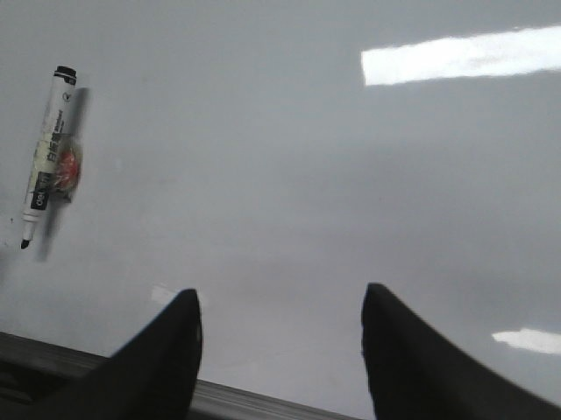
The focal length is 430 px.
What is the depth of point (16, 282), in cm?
35.7
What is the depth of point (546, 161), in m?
0.24
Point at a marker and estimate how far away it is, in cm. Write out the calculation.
Position in the image: (46, 157)
Opposite edges: (24, 247), (67, 68)
Span in pixels = √((67 − 24)² + (247 − 68)²) = 184 px
True span ≈ 14.7 cm
Depth = focal length × true span / span in pixels = 430 × 14.7 / 184 = 34.4 cm
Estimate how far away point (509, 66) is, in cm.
24.6
